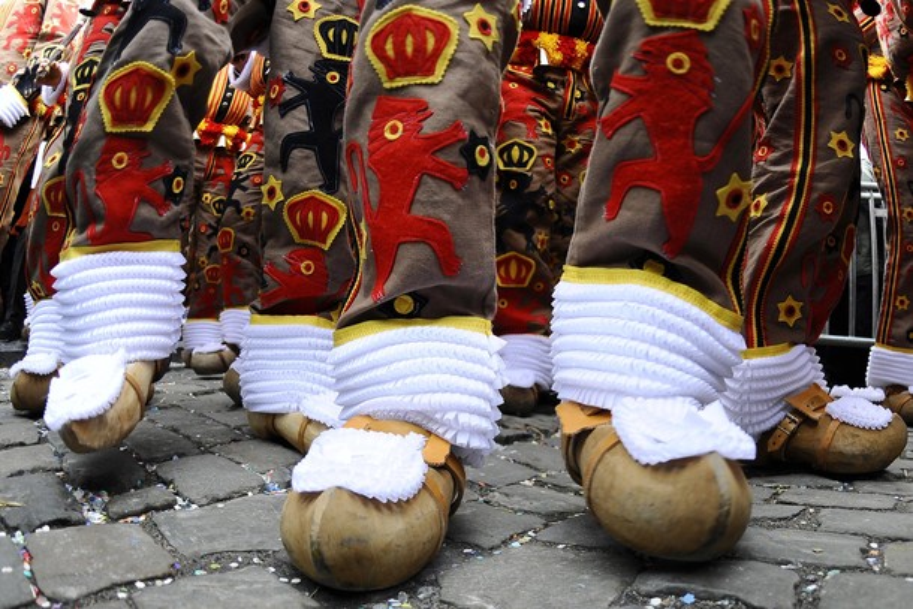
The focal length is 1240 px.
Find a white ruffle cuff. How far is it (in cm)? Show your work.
Pixel: (647, 368)
Edge pixels: (556, 289), (752, 457)
Size in pixels = √((752 - 556)² + (457 - 289)²) = 258 px
Actual size ≈ 20.3 cm
Depth = focal length × actual size / size in pixels = 1240 × 20.3 / 258 = 97.6 cm
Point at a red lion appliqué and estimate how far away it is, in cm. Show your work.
Pixel: (666, 130)
Edge pixels: (663, 250), (669, 35)
Size in pixels = √((669 - 663)² + (250 - 35)²) = 215 px
Actual size ≈ 17.5 cm
Depth = focal length × actual size / size in pixels = 1240 × 17.5 / 215 = 100.9 cm
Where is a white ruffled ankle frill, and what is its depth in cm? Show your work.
Pixel: (410, 394)
Edge pixels: (300, 491), (490, 328)
Size in pixels = √((490 - 300)² + (491 - 328)²) = 250 px
Actual size ≈ 20.2 cm
Depth = focal length × actual size / size in pixels = 1240 × 20.2 / 250 = 100.2 cm
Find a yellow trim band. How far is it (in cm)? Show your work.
Pixel: (656, 285)
Edge pixels: (565, 267), (741, 316)
Size in pixels = √((741 - 565)² + (316 - 267)²) = 183 px
Actual size ≈ 14.7 cm
Depth = focal length × actual size / size in pixels = 1240 × 14.7 / 183 = 99.6 cm
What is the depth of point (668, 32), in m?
1.011
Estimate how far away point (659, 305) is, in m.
0.980
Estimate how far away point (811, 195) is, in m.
1.439
